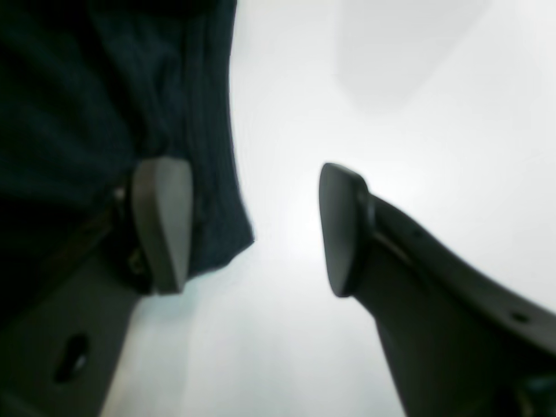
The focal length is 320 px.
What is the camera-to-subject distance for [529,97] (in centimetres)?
28.8

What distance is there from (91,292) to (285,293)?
119 mm

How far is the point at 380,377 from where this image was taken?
7.48 inches

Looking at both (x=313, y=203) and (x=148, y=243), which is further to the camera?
(x=313, y=203)

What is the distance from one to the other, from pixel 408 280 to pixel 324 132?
14.4 centimetres

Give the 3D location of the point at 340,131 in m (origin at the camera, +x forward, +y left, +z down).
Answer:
(0.206, -0.039, -0.049)

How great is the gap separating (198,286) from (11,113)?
114 millimetres

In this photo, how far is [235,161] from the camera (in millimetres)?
172

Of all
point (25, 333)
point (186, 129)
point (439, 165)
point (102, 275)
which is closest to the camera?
point (25, 333)

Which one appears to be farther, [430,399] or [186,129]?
[186,129]

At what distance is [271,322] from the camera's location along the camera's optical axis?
0.169 metres

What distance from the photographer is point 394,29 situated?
23.7cm

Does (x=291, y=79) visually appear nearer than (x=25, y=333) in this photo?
No

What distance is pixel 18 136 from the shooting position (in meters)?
0.127

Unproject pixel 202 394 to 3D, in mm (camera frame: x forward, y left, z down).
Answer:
(150, 36, 89)

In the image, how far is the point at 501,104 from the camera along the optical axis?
10.71 inches

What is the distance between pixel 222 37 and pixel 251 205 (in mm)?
96

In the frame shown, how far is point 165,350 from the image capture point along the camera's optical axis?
0.481 ft

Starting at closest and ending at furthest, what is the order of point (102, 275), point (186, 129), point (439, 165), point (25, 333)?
point (25, 333) → point (102, 275) → point (186, 129) → point (439, 165)

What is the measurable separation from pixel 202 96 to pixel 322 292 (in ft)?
0.418

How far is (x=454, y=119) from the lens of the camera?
248 millimetres

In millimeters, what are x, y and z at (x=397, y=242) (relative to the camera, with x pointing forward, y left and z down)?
(75, -27, 8)
